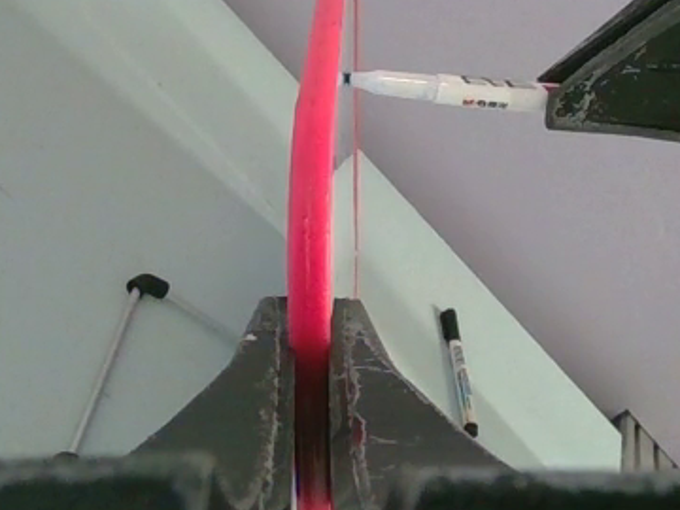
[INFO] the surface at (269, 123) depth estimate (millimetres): 751
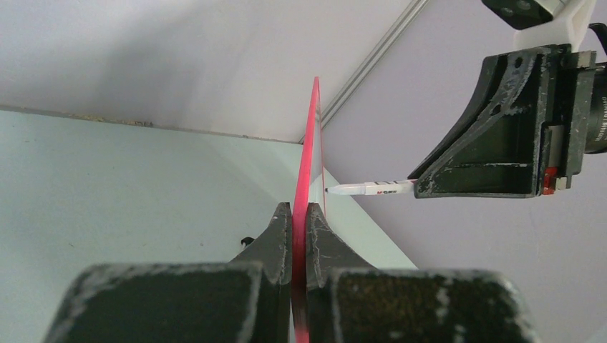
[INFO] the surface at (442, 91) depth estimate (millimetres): 833
